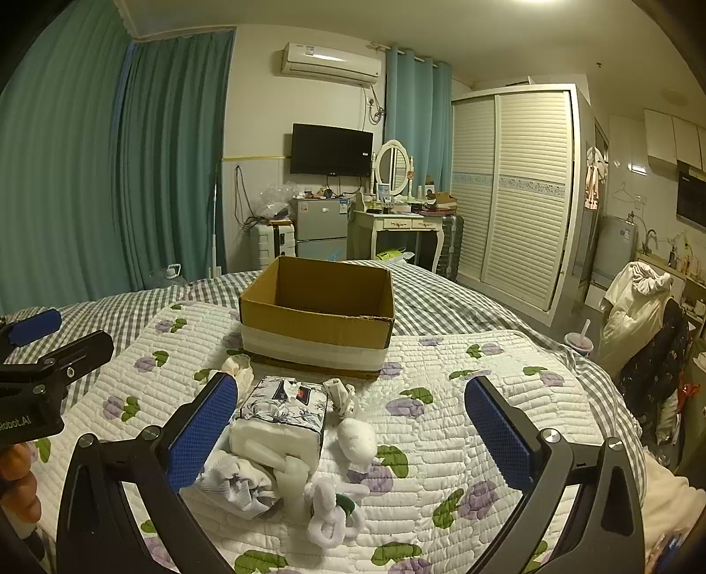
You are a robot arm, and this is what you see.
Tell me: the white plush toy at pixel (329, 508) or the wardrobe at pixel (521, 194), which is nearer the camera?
the white plush toy
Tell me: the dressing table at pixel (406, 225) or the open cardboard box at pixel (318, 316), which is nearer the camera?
the open cardboard box
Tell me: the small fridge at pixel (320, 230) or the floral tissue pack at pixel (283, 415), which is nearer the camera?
the floral tissue pack
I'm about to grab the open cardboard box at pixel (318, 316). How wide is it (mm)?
211 millimetres
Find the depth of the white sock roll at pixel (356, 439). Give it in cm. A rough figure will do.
24 centimetres
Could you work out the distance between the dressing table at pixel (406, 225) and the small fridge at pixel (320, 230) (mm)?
730 millimetres
